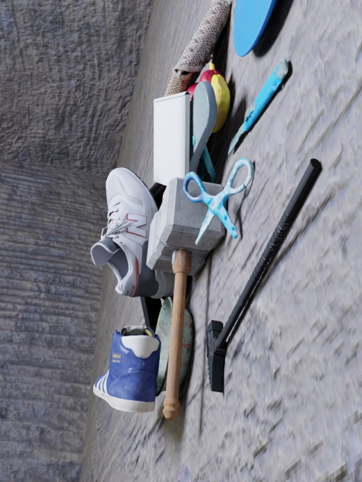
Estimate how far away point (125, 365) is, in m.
0.98
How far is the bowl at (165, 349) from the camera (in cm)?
100.5
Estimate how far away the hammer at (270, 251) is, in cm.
67.4
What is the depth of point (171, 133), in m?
1.02
